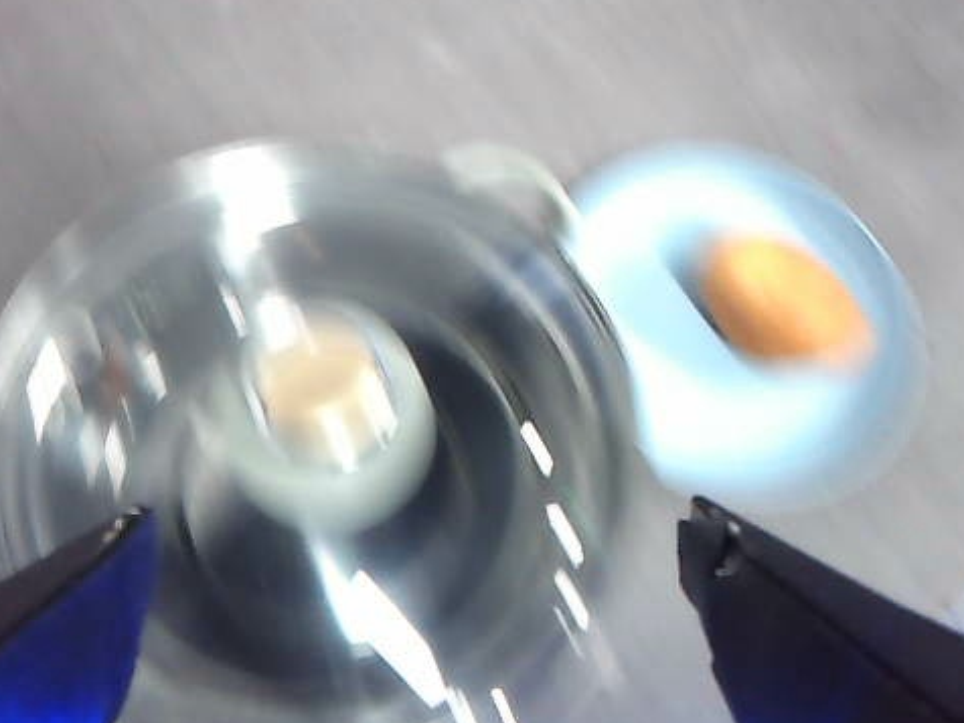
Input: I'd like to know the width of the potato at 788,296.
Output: 6.3 cm
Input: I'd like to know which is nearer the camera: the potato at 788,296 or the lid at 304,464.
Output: the lid
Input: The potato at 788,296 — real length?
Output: 8.9 cm
